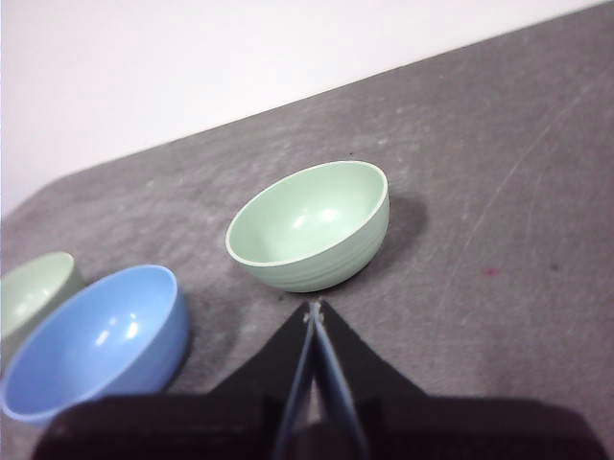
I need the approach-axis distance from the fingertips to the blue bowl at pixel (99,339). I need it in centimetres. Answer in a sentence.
Depth-wise, along the approach, the blue bowl at pixel (99,339) lies in front of the fingers by 19.2 cm.

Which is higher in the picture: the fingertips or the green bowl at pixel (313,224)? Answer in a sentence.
In the picture, the green bowl at pixel (313,224) appears higher than the fingertips.

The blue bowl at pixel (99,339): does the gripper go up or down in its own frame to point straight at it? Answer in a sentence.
To aim directly at the blue bowl at pixel (99,339), the end effector must shift, in its own frame, down.

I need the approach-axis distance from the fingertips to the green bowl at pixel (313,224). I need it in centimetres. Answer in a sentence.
Depth-wise, along the approach, the green bowl at pixel (313,224) lies in front of the fingers by 25.9 cm.

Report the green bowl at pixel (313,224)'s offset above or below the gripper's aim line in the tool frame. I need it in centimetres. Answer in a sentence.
The up/down move of the end effector in its own frame that lines it up with the green bowl at pixel (313,224) is 6.9 cm down.

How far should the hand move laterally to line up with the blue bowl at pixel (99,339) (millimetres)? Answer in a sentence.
The left-right offset of the blue bowl at pixel (99,339) with respect to the end effector is 181 mm to the left.

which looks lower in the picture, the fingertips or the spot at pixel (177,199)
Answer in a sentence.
The fingertips are lower in the picture.

